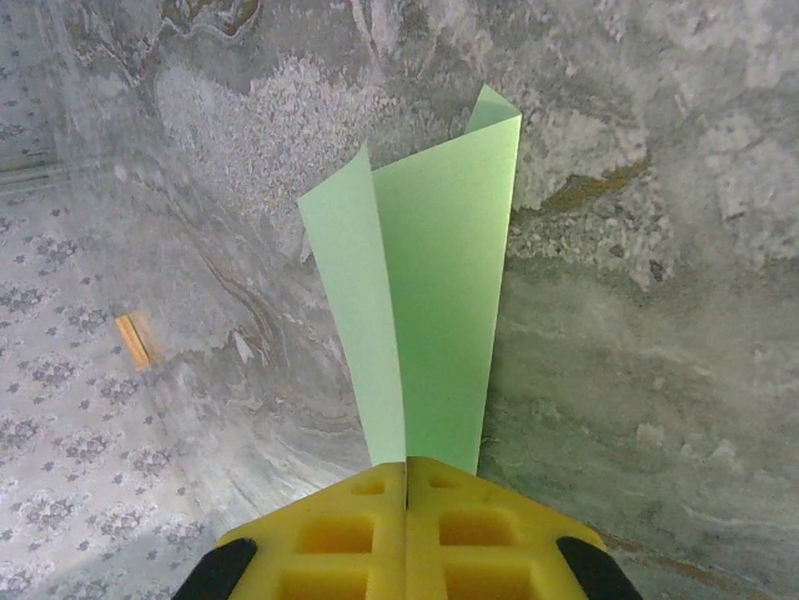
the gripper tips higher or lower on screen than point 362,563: higher
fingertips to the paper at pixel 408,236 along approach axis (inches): 1
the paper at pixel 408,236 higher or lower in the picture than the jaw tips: higher
